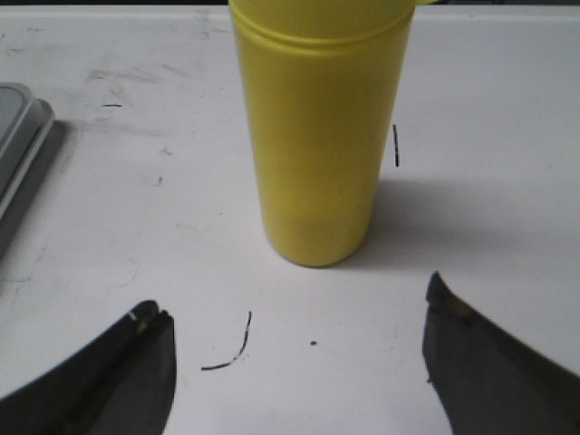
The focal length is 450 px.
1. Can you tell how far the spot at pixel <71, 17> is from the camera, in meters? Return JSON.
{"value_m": 0.399}
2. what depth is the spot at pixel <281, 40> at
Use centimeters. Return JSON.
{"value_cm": 13.5}
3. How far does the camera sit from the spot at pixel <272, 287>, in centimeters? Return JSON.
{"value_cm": 24.4}
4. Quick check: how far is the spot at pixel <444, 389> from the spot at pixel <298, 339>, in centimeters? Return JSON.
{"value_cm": 13.0}
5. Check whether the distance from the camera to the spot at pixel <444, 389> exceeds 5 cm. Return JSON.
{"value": true}
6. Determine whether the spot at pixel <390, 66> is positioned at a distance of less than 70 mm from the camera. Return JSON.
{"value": false}
